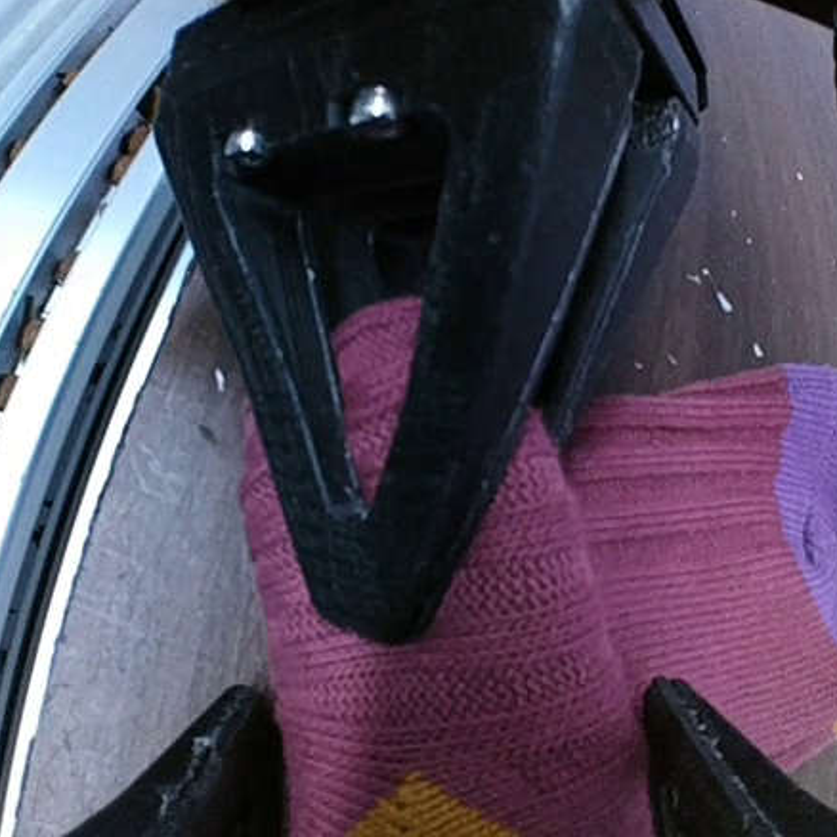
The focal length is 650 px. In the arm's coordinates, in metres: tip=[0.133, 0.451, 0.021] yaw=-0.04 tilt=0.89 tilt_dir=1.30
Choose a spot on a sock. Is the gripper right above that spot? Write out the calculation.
Sock: at (772, 511)
Where the gripper would land: (454, 723)
Gap right in the image: about 0.067 m
Gap up in the image: about 0.035 m
Image right, in the arm's axes = (cos(yaw), sin(yaw)) = (cos(-0.04), sin(-0.04)) = (0.999, -0.040)
Image up, in the arm's axes = (-sin(yaw), cos(yaw)) = (0.040, 0.999)
Move = gap right * image right + gap up * image up = 0.067 * (0.999, -0.040) + 0.035 * (0.040, 0.999) = (0.068, 0.032) m
Target = tip + move = (0.133, 0.451) + (0.068, 0.032) = (0.201, 0.483) m
Length of the move = sqrt(0.068^2 + 0.032^2) = 0.075 m
Lined up (within 0.02 m)? 0.075 >= 0.02, so no
